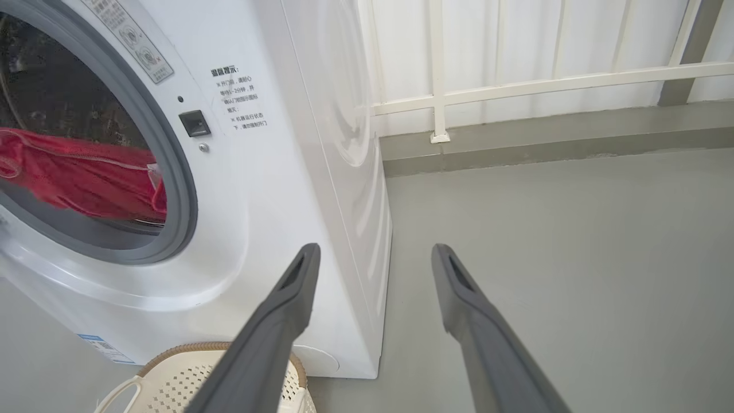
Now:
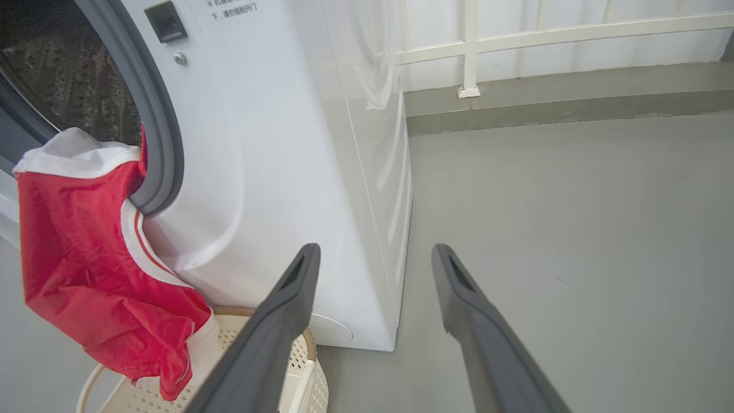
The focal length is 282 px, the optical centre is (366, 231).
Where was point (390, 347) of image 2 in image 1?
[373, 375]
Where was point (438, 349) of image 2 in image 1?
[418, 375]
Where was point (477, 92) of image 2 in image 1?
[447, 137]
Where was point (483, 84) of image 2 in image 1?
[453, 130]
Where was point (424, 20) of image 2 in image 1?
[397, 78]
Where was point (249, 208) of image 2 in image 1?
[251, 256]
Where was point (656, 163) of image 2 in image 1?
[603, 198]
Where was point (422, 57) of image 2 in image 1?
[398, 109]
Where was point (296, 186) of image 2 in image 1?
[290, 239]
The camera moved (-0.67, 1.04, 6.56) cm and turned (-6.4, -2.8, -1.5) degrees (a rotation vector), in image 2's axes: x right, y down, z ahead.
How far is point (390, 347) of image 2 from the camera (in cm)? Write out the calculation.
Same point in image 1: (373, 375)
Lens distortion: small
With the camera's turn undone = (373, 375) rotated by (6.4, 2.8, 1.5) degrees = (383, 338)
Shift in y = 338 - 347 = -9 px, too small to triangulate
Depth by eye ≈ 43.0 cm
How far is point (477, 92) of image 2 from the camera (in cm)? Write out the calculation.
Same point in image 1: (447, 137)
Lens distortion: small
With the camera's turn undone = (447, 137) rotated by (6.4, 2.8, 1.5) degrees = (469, 101)
Shift in y = 101 - 92 = 9 px, too small to triangulate
Depth by eye ≈ 98.1 cm
